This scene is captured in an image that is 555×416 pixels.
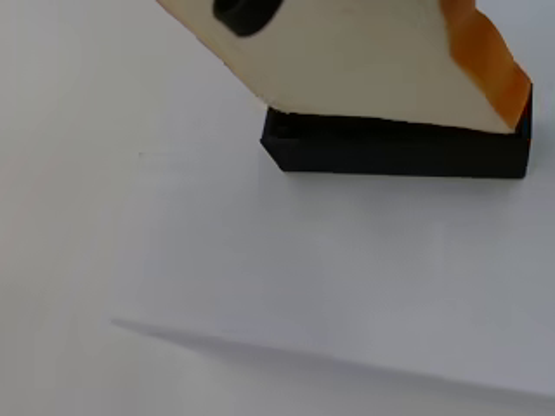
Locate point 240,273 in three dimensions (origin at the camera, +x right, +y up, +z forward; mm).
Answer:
(-21, -34, 274)

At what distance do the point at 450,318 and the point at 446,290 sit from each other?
0.01m

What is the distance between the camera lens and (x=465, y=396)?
222mm

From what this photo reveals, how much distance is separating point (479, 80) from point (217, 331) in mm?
168

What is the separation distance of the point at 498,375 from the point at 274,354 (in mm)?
99

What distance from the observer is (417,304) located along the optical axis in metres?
0.24

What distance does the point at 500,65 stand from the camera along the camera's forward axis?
19.8cm

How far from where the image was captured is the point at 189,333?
0.27 m

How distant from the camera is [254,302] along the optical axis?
266 mm

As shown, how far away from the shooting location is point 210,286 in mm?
277

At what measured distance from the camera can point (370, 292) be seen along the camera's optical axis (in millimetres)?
249

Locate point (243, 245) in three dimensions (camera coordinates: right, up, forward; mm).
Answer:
(-19, -20, 280)

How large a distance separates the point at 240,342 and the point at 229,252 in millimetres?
48

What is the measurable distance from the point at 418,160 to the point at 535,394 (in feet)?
0.36

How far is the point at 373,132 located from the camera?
0.796ft

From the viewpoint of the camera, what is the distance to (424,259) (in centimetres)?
24.7

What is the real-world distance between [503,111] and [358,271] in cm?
9.7

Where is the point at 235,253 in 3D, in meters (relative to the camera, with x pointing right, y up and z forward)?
(-0.024, -0.025, 0.280)
